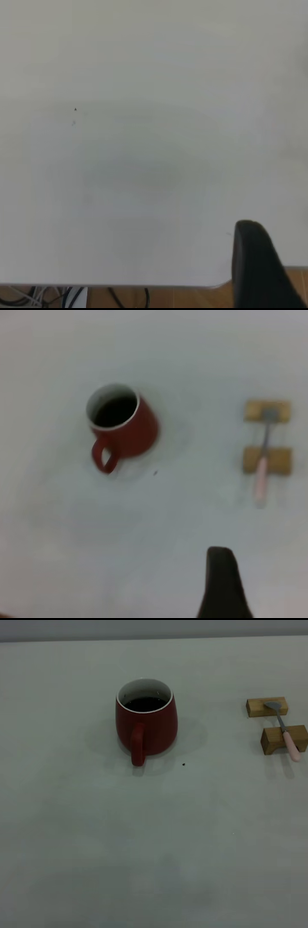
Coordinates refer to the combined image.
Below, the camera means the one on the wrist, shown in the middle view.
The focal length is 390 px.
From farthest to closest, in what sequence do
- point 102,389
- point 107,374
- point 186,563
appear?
point 107,374
point 102,389
point 186,563

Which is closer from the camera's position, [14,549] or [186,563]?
[186,563]

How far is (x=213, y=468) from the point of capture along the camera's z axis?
21.13 inches

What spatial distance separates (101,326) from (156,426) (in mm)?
252

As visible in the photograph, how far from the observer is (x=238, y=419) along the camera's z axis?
0.560m

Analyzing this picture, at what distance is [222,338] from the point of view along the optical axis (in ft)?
2.070

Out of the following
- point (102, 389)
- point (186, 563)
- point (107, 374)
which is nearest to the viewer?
point (186, 563)

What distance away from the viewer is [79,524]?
0.554m

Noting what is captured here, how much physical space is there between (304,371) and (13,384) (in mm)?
486

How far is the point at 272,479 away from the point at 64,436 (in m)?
0.326

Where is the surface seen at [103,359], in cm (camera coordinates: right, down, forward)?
(-8.7, -18.1, 67.5)

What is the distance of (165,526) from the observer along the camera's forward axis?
20.45 inches

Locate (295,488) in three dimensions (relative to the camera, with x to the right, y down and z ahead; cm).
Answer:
(17.9, 3.1, 49.6)

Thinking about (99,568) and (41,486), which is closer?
(99,568)

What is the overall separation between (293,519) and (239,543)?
0.071m

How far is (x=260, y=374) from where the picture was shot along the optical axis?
584mm

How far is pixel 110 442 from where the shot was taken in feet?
1.733

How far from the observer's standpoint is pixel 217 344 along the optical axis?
24.73 inches

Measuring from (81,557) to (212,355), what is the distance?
0.366 meters

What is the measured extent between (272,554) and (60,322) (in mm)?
562

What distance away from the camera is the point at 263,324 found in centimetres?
62.3

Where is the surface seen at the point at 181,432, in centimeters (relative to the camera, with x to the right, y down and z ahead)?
(4.1, -4.6, 57.4)
